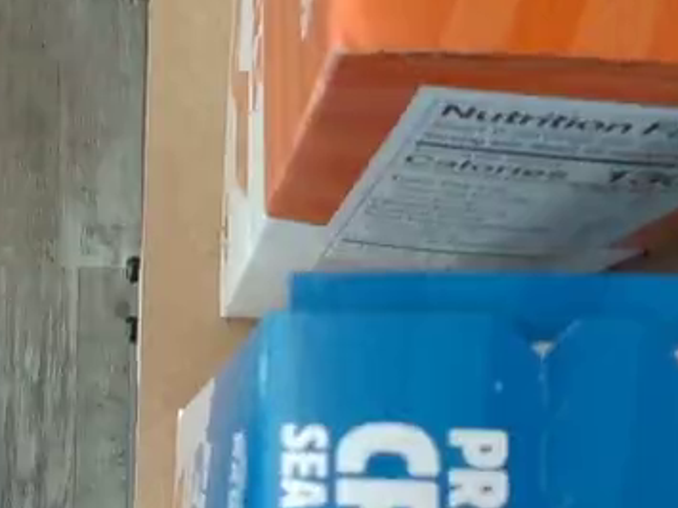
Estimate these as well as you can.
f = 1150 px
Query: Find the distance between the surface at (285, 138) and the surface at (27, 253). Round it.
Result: Around 0.90 metres
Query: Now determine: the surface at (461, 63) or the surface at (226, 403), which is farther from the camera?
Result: The surface at (226, 403)
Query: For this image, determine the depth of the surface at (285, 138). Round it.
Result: Around 0.17 metres
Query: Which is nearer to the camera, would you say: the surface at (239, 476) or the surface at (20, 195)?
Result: The surface at (239, 476)
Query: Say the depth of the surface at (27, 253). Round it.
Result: Around 1.02 metres
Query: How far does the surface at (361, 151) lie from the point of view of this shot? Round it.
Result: Around 0.16 metres
